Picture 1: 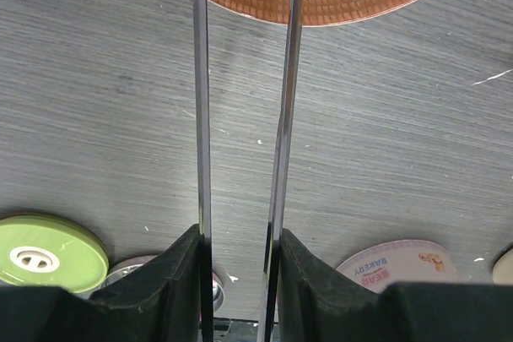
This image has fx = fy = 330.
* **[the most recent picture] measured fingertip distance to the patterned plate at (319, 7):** 109 mm
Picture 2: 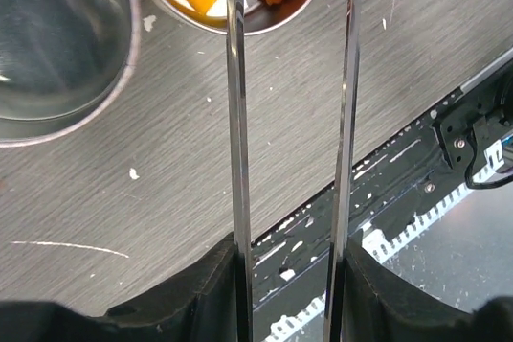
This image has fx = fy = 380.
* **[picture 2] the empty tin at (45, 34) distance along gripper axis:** 139 mm
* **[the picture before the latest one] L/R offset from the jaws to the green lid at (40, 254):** Left: 188 mm
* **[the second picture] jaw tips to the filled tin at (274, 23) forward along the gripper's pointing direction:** 135 mm
